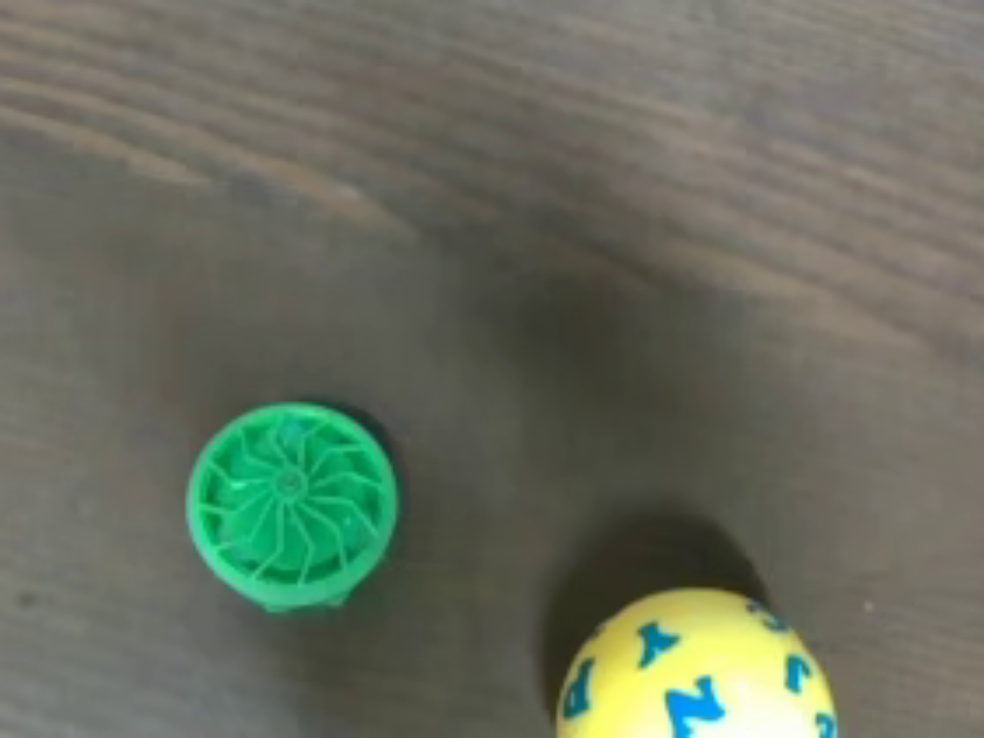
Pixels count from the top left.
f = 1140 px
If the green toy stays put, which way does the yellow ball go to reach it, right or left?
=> left
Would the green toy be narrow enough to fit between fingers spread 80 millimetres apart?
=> Yep.
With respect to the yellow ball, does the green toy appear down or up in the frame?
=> up
